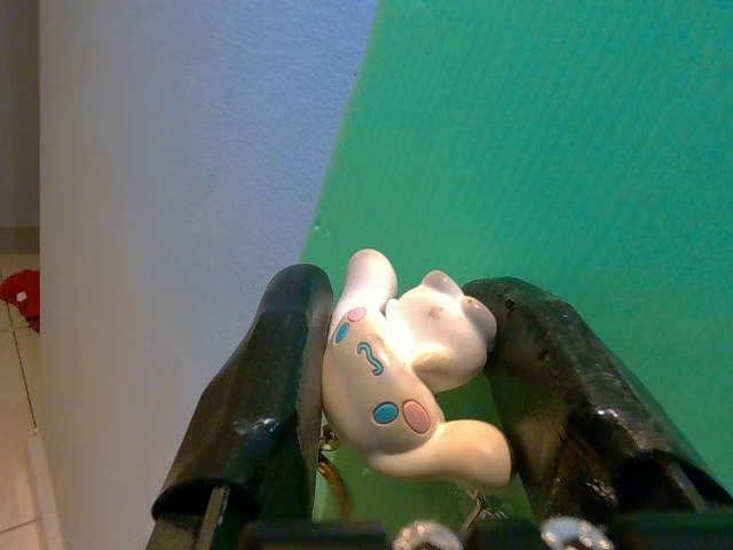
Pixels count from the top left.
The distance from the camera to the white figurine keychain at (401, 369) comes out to 7.8 centimeters.
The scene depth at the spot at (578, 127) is 8.8 centimeters.
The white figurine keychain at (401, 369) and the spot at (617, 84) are 6.7 centimeters apart.
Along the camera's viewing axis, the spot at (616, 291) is 8.2 centimeters out.
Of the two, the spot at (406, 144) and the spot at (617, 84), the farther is the spot at (406, 144).
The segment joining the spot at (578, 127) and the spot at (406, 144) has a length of 4.6 centimeters.
